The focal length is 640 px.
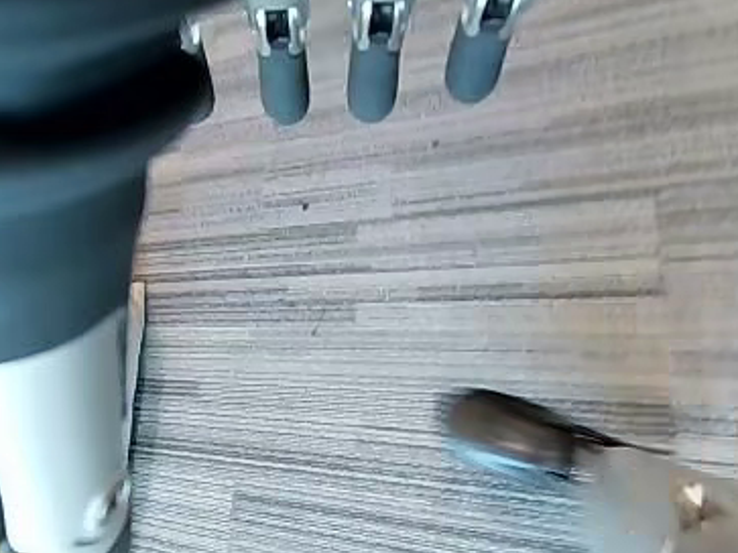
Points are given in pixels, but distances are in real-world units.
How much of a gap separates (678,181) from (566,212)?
98 mm

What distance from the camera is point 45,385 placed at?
0.063 meters

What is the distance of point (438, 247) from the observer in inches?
29.05

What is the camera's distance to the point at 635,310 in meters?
0.664

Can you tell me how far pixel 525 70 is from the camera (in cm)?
74.1

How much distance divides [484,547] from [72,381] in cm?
66.8

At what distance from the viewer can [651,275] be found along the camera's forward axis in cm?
66.5

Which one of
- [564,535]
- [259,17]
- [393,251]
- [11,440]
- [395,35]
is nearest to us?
[11,440]

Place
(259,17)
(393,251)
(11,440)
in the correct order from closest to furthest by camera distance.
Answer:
(11,440) → (259,17) → (393,251)

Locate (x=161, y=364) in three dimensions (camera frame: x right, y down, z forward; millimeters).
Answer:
(-279, 121, 841)

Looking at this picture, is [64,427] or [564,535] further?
[564,535]

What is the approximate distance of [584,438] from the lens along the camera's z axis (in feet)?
2.144

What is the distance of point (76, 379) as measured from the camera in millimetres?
66

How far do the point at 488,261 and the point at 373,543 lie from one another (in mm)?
320

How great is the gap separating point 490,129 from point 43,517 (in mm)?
712

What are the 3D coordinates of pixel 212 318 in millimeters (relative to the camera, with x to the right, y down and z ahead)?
(-205, 56, 826)

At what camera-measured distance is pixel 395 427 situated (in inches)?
28.32

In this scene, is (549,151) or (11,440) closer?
(11,440)

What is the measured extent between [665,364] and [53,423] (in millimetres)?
654

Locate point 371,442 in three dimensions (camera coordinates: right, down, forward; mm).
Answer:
(-1, 180, 726)

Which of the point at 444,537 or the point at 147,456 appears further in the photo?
the point at 147,456

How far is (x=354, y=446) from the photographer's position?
2.395 feet
